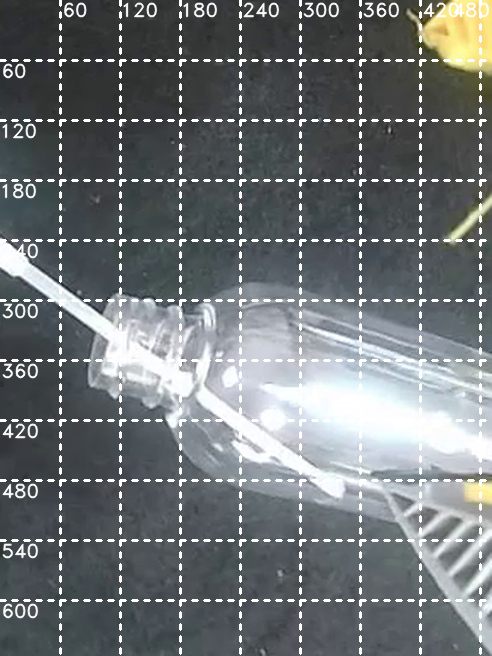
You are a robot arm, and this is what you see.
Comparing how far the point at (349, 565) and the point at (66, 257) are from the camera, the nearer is the point at (66, 257).
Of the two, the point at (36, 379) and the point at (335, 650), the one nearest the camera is the point at (36, 379).
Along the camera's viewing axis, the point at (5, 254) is 0.154m out.
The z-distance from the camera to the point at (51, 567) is 0.160m.
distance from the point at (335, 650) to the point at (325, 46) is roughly 0.141m
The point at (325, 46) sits 0.177m from the camera.
